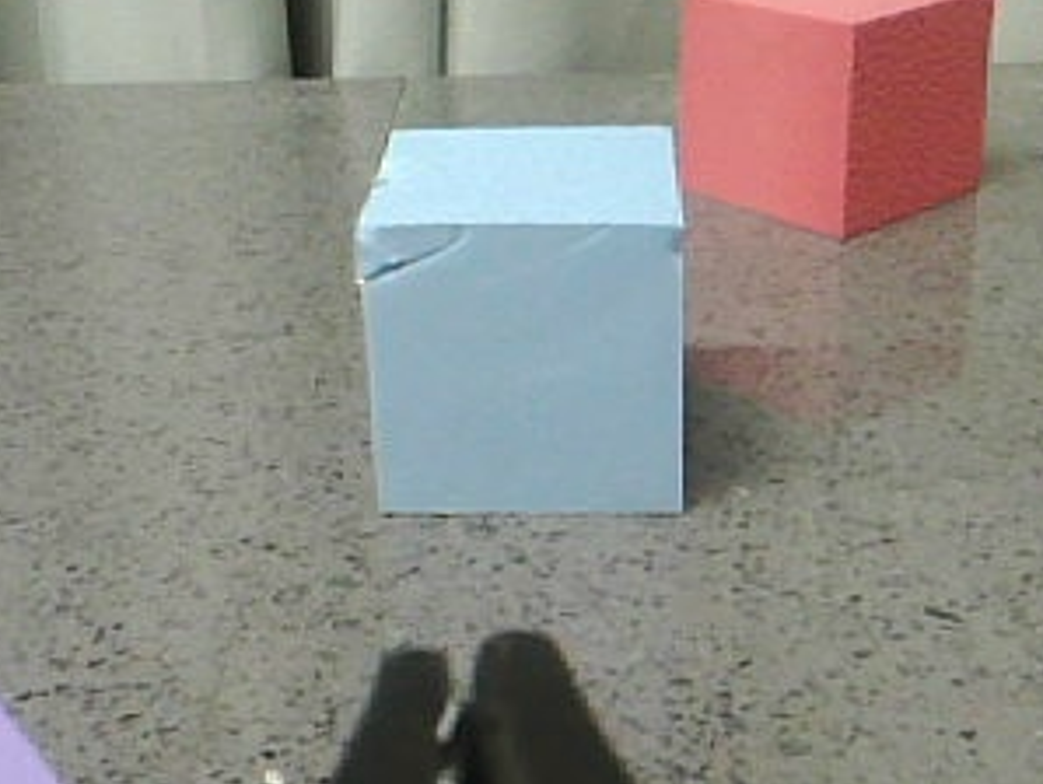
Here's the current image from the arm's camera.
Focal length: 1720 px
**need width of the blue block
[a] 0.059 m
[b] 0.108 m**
[a]

